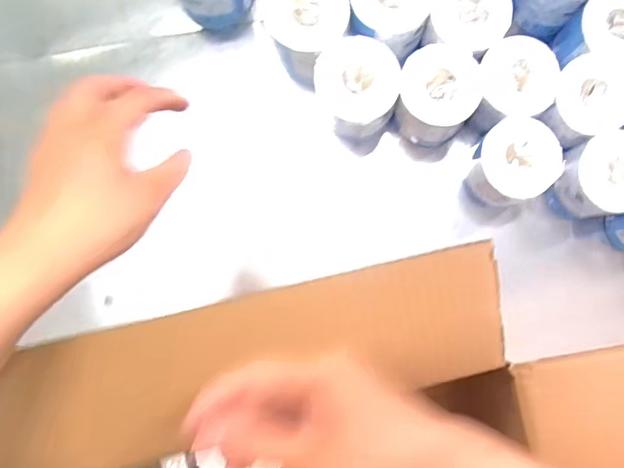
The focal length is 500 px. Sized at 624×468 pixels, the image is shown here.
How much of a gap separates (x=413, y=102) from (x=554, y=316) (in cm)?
40.3

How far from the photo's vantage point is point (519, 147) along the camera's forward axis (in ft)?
1.876

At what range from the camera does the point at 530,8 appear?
633mm

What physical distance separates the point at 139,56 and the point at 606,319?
0.786 m

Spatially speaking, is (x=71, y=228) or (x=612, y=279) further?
(x=612, y=279)

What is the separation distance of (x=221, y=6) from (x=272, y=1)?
90 millimetres

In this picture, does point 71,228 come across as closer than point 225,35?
Yes

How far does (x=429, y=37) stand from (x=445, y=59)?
2.33 inches

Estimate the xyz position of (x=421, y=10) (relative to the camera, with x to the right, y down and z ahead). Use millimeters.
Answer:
(133, -269, 588)

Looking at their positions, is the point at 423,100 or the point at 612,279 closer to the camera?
the point at 423,100

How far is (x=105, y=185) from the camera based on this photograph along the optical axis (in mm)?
306

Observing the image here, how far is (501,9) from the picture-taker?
57.6 centimetres

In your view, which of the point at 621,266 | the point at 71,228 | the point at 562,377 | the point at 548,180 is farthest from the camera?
the point at 621,266

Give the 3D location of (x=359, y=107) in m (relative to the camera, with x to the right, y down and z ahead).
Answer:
(0.059, -0.150, 0.592)

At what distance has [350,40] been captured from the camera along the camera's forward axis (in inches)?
22.87

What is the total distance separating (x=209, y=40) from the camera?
717 mm

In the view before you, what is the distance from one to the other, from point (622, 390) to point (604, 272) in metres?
0.452

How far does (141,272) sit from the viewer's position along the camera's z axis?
0.734 meters

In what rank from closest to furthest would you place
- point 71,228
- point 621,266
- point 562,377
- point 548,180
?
point 71,228
point 562,377
point 548,180
point 621,266

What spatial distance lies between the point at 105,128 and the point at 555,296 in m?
0.653

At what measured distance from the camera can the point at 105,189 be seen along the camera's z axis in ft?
1.004

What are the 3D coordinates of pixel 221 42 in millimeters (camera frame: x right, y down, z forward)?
(-119, -265, 721)

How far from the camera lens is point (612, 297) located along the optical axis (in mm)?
721
